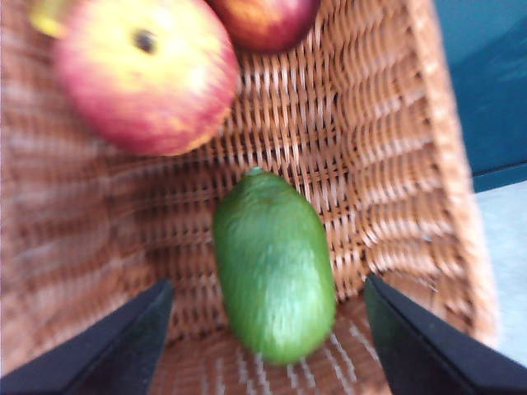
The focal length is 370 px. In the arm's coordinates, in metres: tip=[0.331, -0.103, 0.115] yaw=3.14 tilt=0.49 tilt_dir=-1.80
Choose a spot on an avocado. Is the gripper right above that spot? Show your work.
Avocado: at (274, 267)
Where the gripper would land: (263, 279)
Gap right in the picture ≈ 0.004 m
Gap up in the picture ≈ 0.005 m
Picture right, in the arm's axes = (cos(yaw), sin(yaw)) = (cos(3.14), sin(3.14)) = (-1.000, 0.002)
Picture up, in the arm's axes = (-sin(yaw), cos(yaw)) = (-0.002, -1.000)
Move = gap right * picture right + gap up * picture up = 0.004 * (-1.000, 0.002) + 0.005 * (-0.002, -1.000) = (-0.004, -0.005) m
Target = tip + move = (0.331, -0.103) + (-0.004, -0.005) = (0.327, -0.108) m
Length of the move = sqrt((-0.004)^2 + (-0.005)^2) = 0.006 m
Lined up (within 0.02 m)? 0.006 < 0.02, so yes
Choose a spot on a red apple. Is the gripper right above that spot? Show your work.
Red apple: at (144, 74)
Where the gripper would land: (263, 279)
Gap right in the picture ≈ -0.045 m
Gap up in the picture ≈ 0.077 m
Picture right, in the arm's axes = (cos(yaw), sin(yaw)) = (cos(3.14), sin(3.14)) = (-1.000, 0.002)
Picture up, in the arm's axes = (-sin(yaw), cos(yaw)) = (-0.002, -1.000)
Move = gap right * picture right + gap up * picture up = -0.045 * (-1.000, 0.002) + 0.077 * (-0.002, -1.000) = (0.045, -0.077) m
Target = tip + move = (0.331, -0.103) + (0.045, -0.077) = (0.376, -0.180) m
Length of the move = sqrt(0.045^2 + (-0.077)^2) = 0.089 m
Lined up (within 0.02 m)? 0.089 >= 0.02, so no
